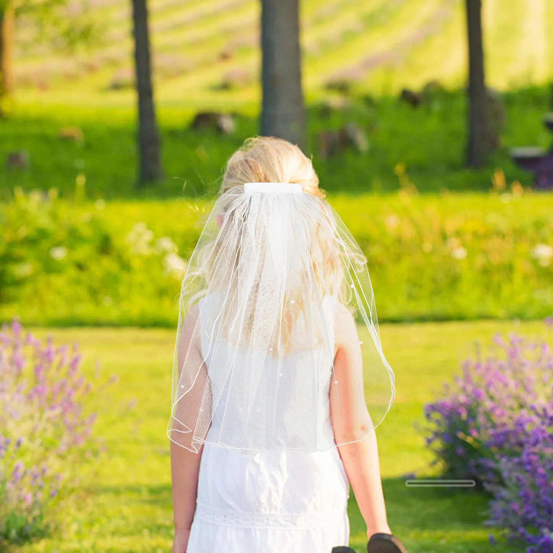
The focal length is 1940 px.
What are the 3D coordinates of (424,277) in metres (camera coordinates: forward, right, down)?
(19.72, 1.50, 0.01)

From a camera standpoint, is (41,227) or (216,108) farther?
(216,108)

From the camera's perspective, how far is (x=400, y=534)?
939 cm

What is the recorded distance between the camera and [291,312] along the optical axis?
5602 mm

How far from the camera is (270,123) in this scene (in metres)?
19.4

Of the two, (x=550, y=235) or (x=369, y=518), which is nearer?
(x=369, y=518)

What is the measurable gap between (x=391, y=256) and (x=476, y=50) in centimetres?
1200

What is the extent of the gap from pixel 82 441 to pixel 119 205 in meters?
13.7

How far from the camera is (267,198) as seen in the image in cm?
553

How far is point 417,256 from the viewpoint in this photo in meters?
19.6

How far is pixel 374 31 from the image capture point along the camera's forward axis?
2716 inches

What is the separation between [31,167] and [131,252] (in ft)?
58.6

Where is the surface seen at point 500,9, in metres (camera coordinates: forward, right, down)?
(70.78, 8.17, -9.71)

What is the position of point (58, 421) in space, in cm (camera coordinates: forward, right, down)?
(988, -111, 74)

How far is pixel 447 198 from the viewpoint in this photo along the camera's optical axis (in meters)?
23.2

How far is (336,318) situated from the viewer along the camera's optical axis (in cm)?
568

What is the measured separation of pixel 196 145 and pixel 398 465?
95.9ft

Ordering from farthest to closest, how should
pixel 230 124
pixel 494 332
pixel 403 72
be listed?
pixel 403 72 > pixel 230 124 > pixel 494 332

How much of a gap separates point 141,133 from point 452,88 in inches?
656

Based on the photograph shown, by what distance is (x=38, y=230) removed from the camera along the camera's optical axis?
1990cm

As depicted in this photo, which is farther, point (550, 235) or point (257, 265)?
point (550, 235)

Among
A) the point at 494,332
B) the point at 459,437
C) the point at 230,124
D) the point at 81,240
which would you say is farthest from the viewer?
the point at 230,124

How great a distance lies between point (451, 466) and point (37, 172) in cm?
2686
